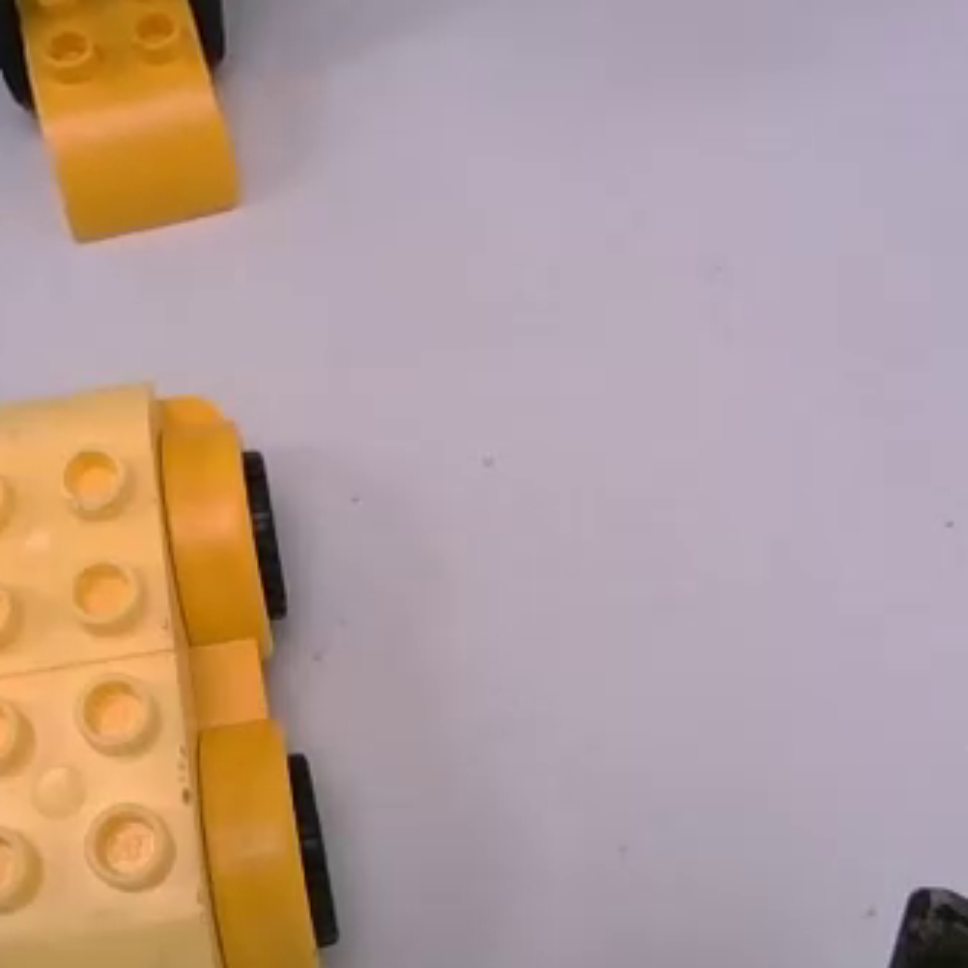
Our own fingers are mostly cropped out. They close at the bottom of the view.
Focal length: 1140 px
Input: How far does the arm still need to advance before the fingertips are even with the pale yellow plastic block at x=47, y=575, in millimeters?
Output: I'd say 61 mm.
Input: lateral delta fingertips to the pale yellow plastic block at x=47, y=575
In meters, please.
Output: Best guess: 0.038 m left.
